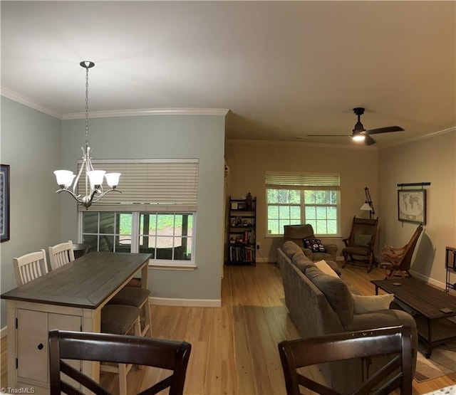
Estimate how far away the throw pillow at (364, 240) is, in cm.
555.9
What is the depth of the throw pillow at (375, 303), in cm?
203.9
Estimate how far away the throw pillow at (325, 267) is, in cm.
278.2
